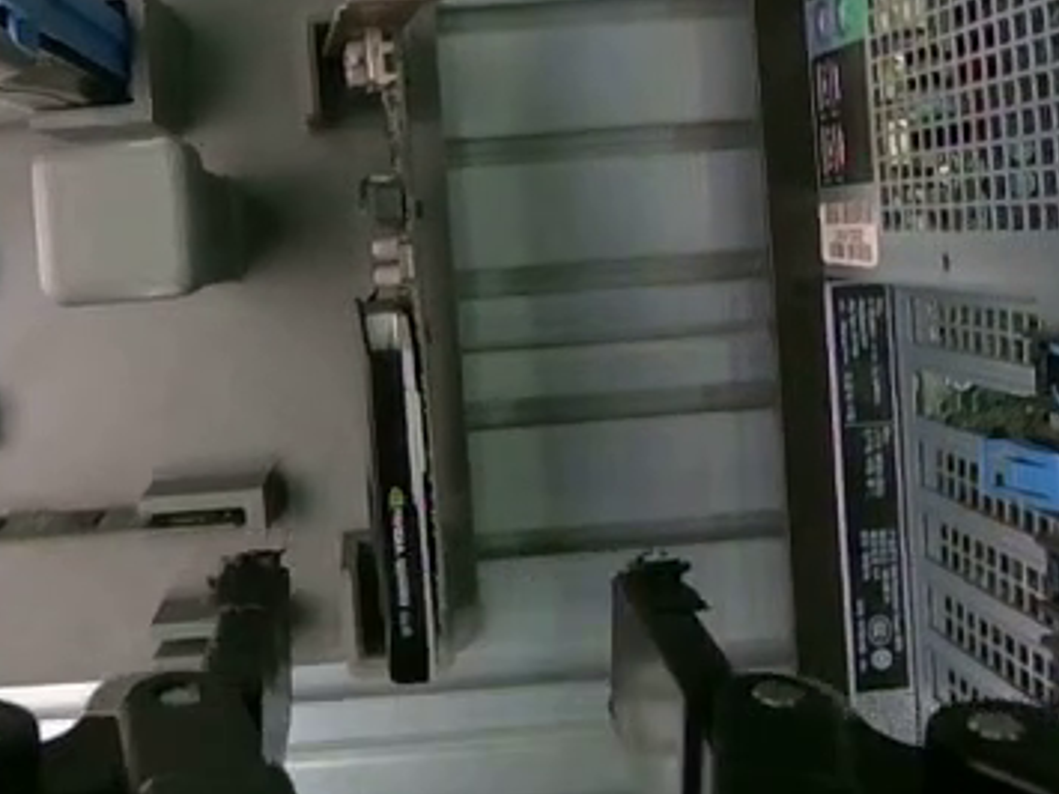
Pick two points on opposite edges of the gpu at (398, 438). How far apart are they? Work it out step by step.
True size ≈ 9.2 cm
Endpoints: (389, 298), (414, 683)
Size in pixels = sqrt((414 - 389)^2 + (683 - 298)^2) = 386 px
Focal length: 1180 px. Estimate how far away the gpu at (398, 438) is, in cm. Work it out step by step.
Depth = focal length * true size / size in pixels = 1180 * 9.2 / 386 = 28.1 cm
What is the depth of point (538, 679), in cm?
35.9
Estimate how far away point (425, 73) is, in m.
0.35
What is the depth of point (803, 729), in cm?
9.9
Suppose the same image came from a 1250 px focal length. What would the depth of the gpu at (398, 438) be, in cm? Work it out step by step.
Depth = focal length * true size / size in pixels = 1250 * 9.2 / 386 = 29.8 cm
